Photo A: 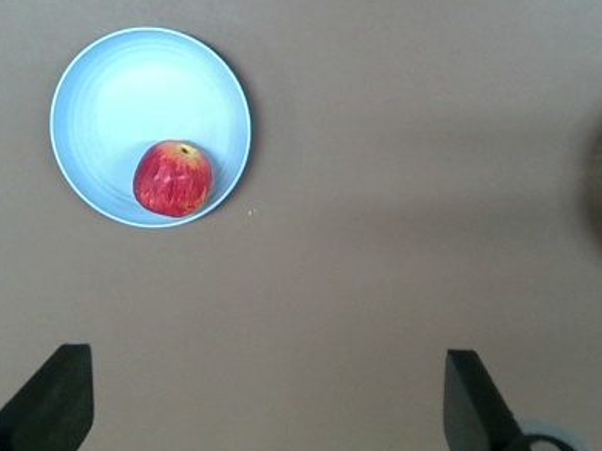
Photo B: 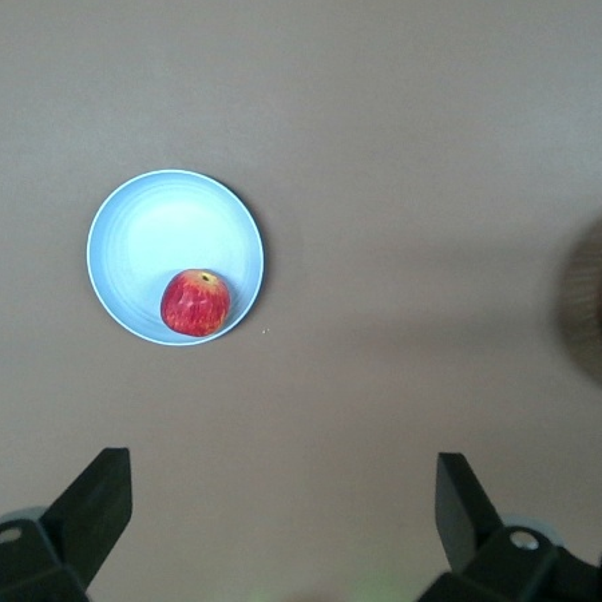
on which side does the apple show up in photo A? Left.
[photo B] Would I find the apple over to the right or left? Left.
